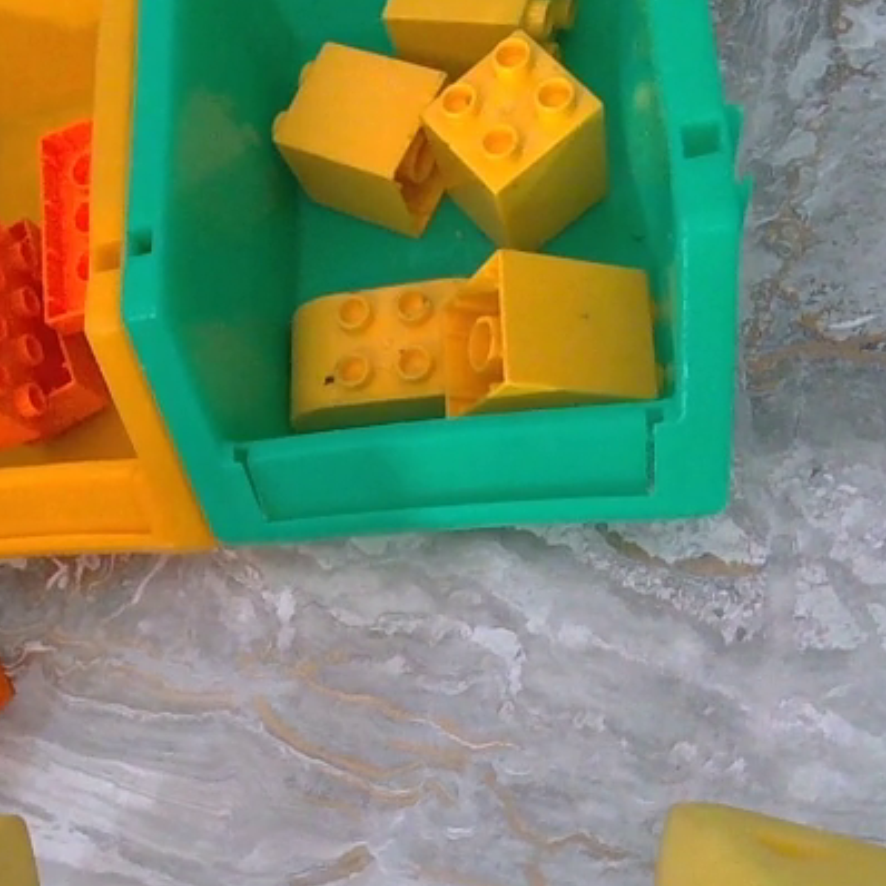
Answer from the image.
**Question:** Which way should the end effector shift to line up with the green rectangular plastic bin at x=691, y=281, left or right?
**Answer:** right

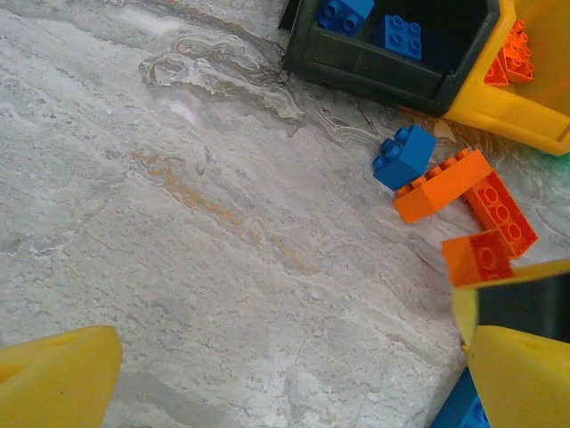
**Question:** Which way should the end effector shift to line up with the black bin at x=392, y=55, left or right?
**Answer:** right

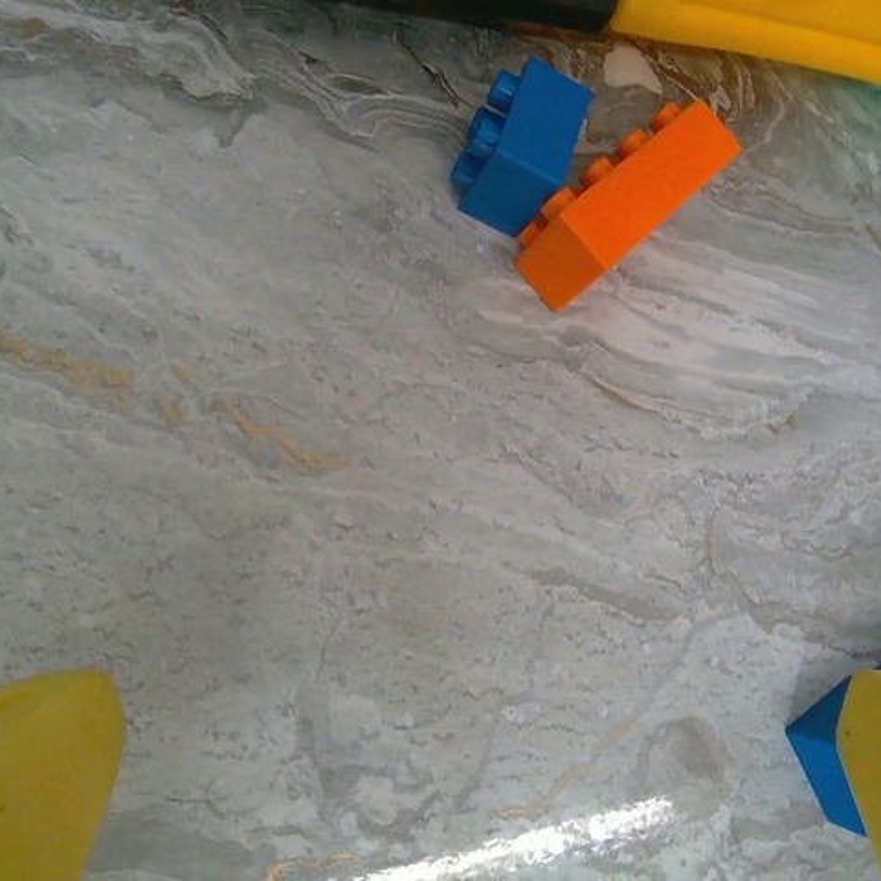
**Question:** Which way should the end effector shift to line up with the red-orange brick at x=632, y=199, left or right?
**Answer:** right

